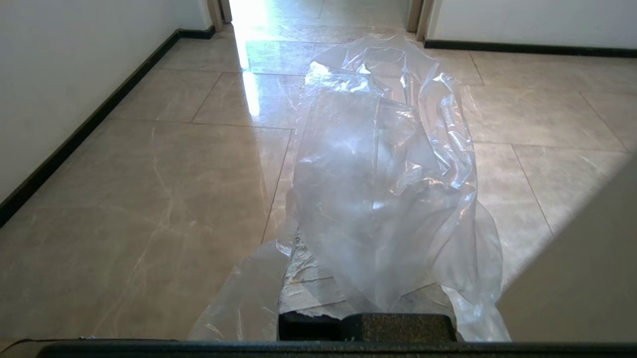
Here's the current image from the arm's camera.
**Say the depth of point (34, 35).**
About 96.5 centimetres.

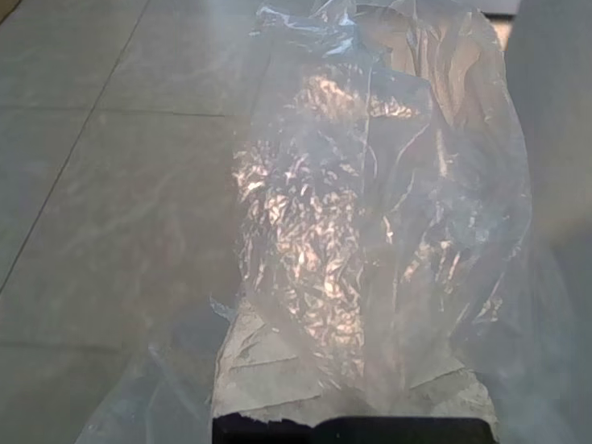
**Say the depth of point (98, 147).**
About 111.9 centimetres.

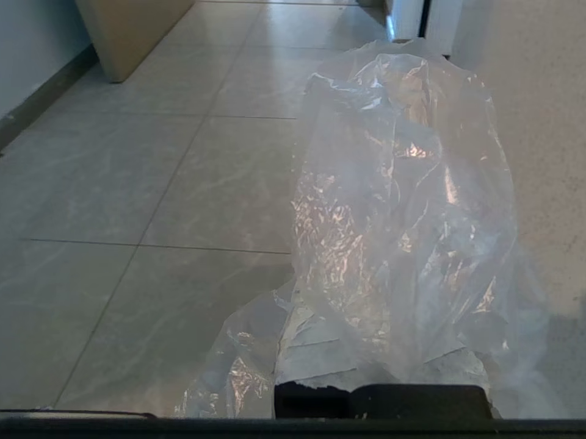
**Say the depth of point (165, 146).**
About 130.6 centimetres.

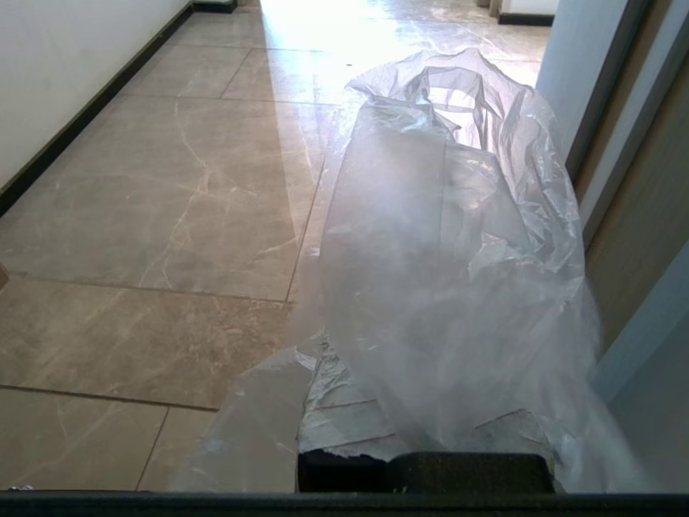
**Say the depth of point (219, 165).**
About 128.6 centimetres.

